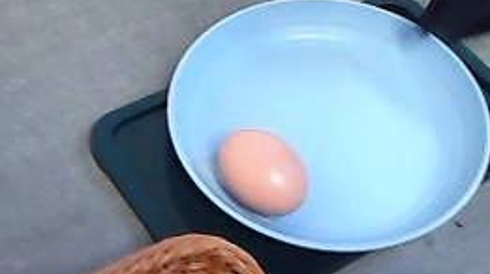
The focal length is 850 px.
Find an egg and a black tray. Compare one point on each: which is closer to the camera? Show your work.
Egg: at (263, 173), depth ≈ 49.0 cm
Black tray: at (130, 137), depth ≈ 54.6 cm
Comparison: 49.0 < 54.6
Answer: egg
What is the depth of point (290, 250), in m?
0.502
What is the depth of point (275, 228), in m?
0.501
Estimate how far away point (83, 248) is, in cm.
49.5
